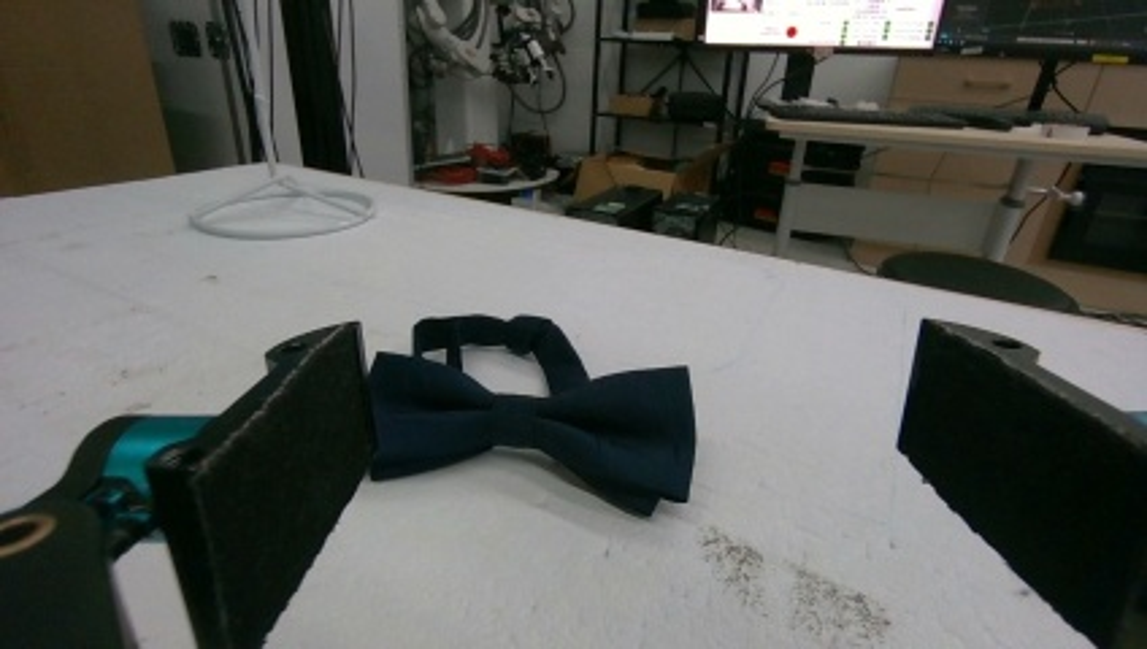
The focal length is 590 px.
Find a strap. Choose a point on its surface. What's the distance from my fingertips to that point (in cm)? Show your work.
Where the fingertips would meet: pixel (619, 357), depth: about 11.2 cm
Strap: pixel (528, 333), depth: about 26.7 cm
Forward = object depth - fingertip depth = 26.7 - 11.2 = 15.5 cm
Right of the fingertips: about -2.9 cm
Down from the fingertips: about -0.2 cm
Straight-line distance = sqrt(forward^2 + right^2 + down^2) = sqrt(15.5^2 + (-2.9)^2 + (-0.2)^2) = 15.8 cm
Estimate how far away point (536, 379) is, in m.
0.256
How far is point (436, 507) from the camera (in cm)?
18.4
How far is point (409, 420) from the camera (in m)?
0.197
